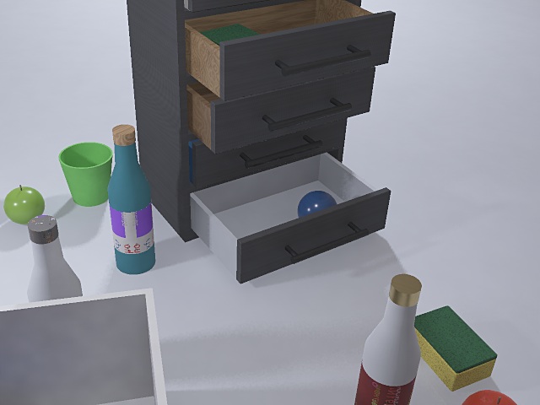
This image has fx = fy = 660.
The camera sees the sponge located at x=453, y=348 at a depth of 33.3 inches.
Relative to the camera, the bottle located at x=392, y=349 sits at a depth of 26.7 inches.
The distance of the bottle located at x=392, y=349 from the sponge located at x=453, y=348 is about 8.0 inches.
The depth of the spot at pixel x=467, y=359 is 32.7 inches.
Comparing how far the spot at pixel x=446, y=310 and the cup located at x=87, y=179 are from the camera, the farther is the cup located at x=87, y=179.
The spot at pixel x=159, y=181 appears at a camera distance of 43.0 inches.
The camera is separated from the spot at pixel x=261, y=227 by 42.8 inches.
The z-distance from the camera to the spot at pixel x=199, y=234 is 41.7 inches.
